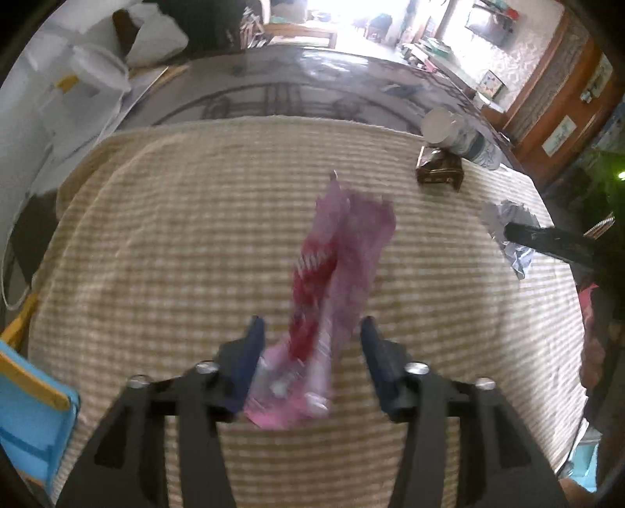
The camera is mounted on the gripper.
Query: Depth of point (x=261, y=270) from the viewer?
Result: 16.3 centimetres
Query: For this image, determine the depth of point (x=453, y=166).
Result: 20.2 centimetres
Query: When you look at this picture and think about how far things are from the camera, which would you say is nearer, point (x=133, y=315) or point (x=488, y=292)?
Result: Point (x=133, y=315)
Query: What distance separates point (x=238, y=259) from the camera?
Result: 16.3 centimetres
Query: How far does point (x=483, y=357) lie from the point of view of this shot?
Result: 15.5 centimetres
Query: How far away from the viewer does point (x=388, y=381) sit?
Result: 7.3 centimetres
